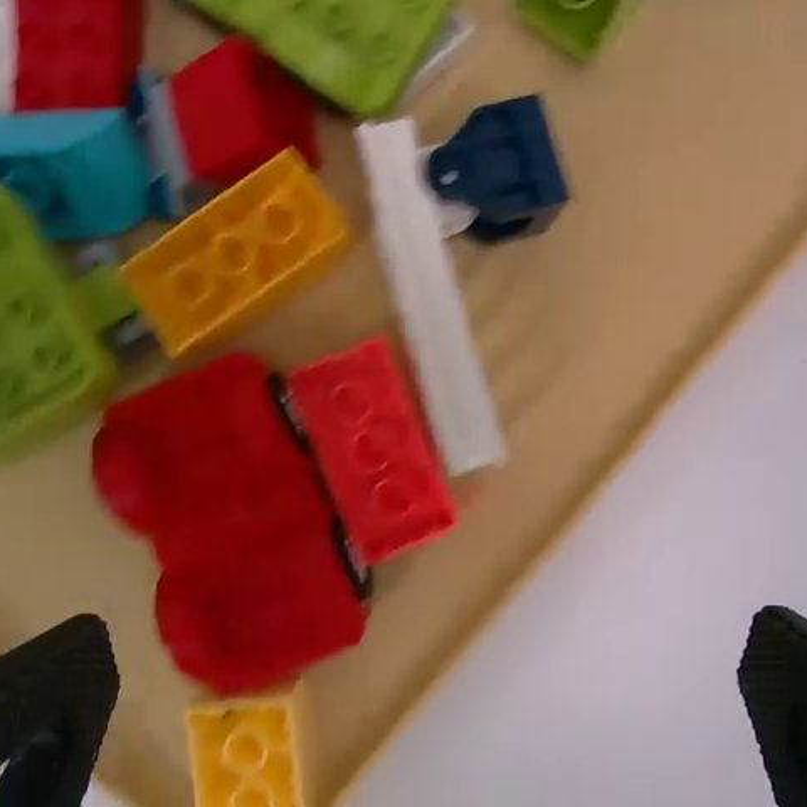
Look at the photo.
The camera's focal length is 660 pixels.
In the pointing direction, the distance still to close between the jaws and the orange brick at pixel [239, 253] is 12.5 cm.
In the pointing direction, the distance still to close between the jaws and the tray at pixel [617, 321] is 13.2 cm.
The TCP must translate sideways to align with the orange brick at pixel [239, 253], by 5.6 cm to the left.
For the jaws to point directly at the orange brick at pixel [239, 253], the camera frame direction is up.
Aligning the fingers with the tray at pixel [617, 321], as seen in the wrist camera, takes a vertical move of 0.5 cm up.
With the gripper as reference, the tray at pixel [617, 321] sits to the right.
